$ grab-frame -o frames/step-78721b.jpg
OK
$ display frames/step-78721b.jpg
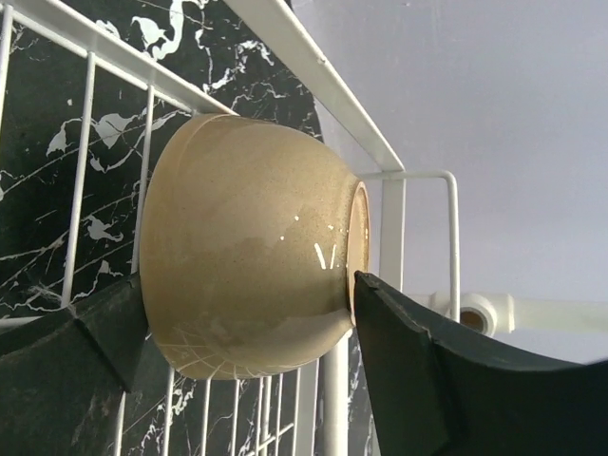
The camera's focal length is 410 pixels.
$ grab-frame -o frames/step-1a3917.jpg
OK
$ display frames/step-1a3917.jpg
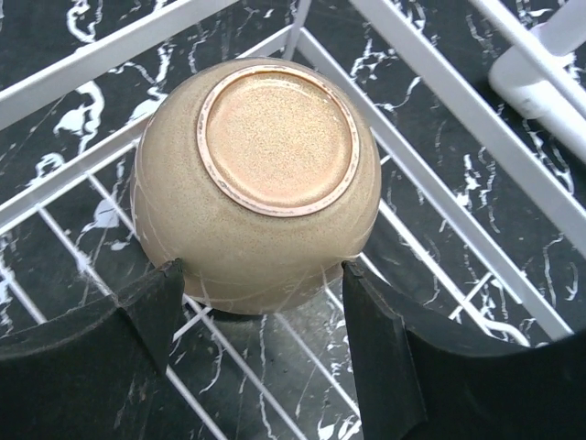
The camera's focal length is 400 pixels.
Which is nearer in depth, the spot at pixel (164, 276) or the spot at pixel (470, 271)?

the spot at pixel (164, 276)

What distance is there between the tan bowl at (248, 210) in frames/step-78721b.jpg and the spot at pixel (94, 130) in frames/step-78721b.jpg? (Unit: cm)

approx. 10.4 cm

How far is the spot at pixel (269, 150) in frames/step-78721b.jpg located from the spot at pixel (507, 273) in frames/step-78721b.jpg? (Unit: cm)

approx. 46.9 cm

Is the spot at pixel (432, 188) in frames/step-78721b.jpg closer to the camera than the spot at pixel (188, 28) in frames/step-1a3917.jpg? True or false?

false

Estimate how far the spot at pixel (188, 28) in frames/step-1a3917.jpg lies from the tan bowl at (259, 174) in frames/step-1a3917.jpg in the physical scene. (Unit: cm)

approx. 18.3 cm

